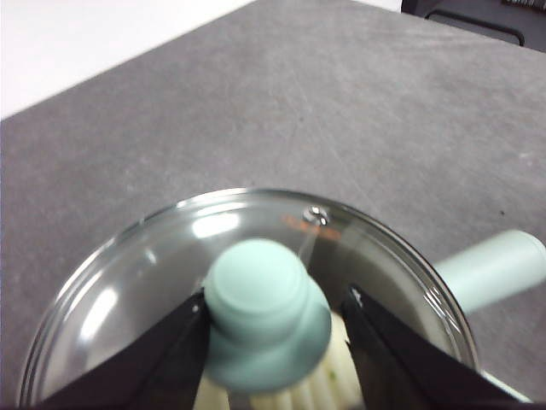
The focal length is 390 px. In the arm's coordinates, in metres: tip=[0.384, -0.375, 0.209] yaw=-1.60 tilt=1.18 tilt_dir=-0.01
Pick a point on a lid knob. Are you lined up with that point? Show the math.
Lid knob: pixel (266, 312)
Spot straight below the gripper: (282, 298)
Offset right in the picture ≈ -0.004 m
Offset up in the picture ≈ -0.011 m
Picture right, in the arm's axes = (cos(yaw), sin(yaw)) = (cos(-1.60), sin(-1.60)) = (-0.029, -1.000)
Picture up, in the arm's axes = (-sin(yaw), cos(yaw)) = (1.000, -0.029)
Move = offset right × picture right + offset up × picture up = -0.004 × (-0.029, -1.000) + (-0.011) × (1.000, -0.029) = (-0.011, 0.004) m
Target = tip + move = (0.384, -0.375) + (-0.011, 0.004) = (0.373, -0.371) m
Distance to move = √((-0.011)² + 0.004²) = 0.012 m
Lined up (within 0.02 m)? 0.012 < 0.02, so yes
